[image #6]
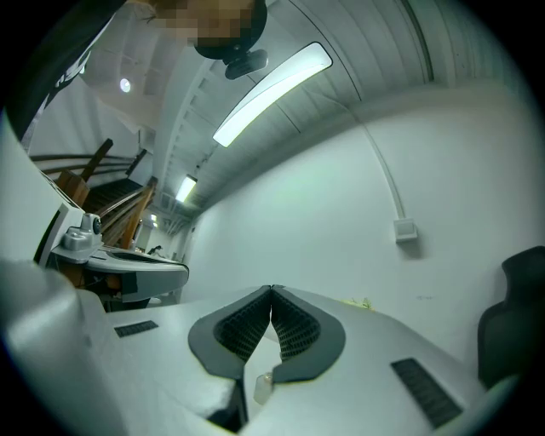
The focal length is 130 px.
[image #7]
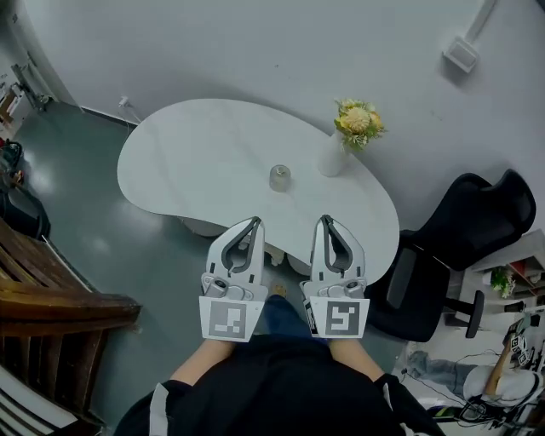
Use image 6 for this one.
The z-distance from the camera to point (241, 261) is 109 cm.
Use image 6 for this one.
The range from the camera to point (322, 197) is 80 cm.
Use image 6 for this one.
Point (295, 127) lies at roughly 128 cm from the camera.
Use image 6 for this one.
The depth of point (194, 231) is 260 cm.
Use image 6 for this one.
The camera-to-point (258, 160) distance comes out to 179 cm.
